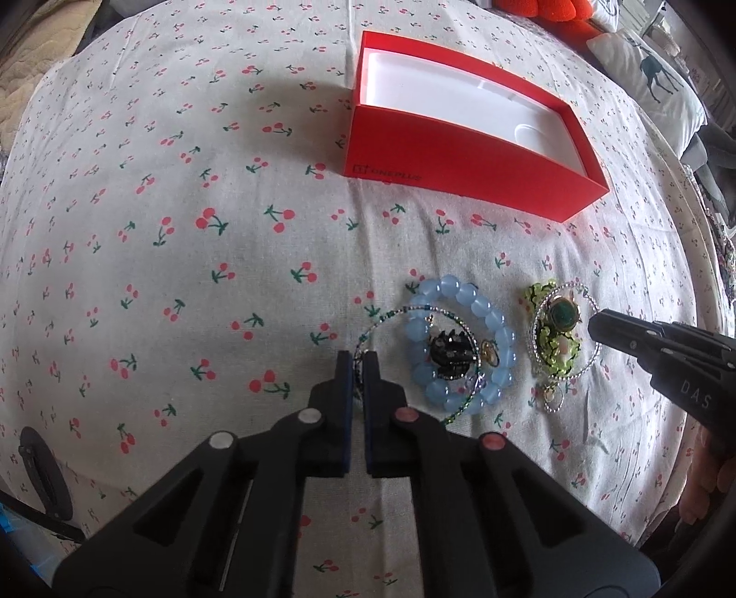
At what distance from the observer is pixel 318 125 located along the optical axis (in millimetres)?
161

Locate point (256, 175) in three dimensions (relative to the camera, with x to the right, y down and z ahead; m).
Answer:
(-0.055, -0.063, 0.142)

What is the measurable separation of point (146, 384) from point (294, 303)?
0.087 meters

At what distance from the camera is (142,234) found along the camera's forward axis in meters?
0.123

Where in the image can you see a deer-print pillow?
(652, 77)

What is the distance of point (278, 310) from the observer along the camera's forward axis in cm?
12.5

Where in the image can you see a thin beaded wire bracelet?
(381, 324)

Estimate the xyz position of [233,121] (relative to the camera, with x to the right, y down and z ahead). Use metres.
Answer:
(-0.081, -0.112, 0.152)

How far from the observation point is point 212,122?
0.493 feet

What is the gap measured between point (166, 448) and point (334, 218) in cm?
14.6

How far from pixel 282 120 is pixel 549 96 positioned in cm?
20.7

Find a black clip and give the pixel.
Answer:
(44,479)

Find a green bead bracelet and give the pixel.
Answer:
(552, 340)

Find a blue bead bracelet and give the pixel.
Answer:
(502,357)

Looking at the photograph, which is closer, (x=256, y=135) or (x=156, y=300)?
(x=156, y=300)

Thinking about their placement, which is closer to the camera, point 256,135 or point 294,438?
point 294,438

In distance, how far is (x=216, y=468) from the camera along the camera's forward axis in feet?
0.177

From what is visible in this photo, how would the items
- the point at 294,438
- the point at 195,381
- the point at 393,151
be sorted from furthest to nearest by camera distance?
1. the point at 393,151
2. the point at 195,381
3. the point at 294,438

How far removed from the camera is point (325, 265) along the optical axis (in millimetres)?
134

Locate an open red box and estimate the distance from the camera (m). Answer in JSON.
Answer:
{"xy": [460, 169], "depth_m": 0.140}

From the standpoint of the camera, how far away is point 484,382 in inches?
5.12

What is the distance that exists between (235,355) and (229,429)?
0.035 m

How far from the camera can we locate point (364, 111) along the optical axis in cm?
10.8
